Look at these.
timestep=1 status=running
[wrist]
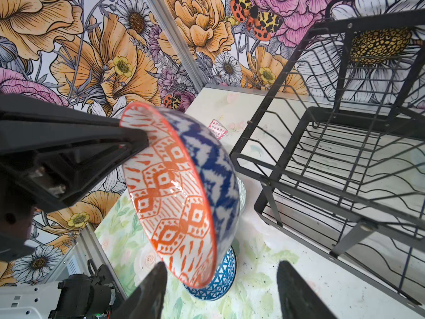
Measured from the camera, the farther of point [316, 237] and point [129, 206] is point [129, 206].
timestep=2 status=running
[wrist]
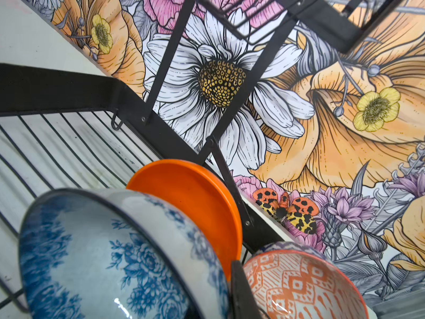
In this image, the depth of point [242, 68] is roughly 324mm.
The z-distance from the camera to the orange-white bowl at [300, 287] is 183mm.
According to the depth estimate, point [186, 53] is 353mm from the camera.
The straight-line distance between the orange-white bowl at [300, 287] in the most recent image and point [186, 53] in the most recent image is 389mm.
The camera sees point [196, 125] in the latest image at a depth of 394mm.
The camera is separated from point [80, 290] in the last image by 107mm.
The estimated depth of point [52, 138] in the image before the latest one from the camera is 110mm.
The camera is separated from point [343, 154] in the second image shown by 306mm.
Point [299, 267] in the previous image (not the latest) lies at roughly 332mm from the camera.
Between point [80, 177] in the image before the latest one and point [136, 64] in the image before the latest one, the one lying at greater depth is point [136, 64] in the image before the latest one.
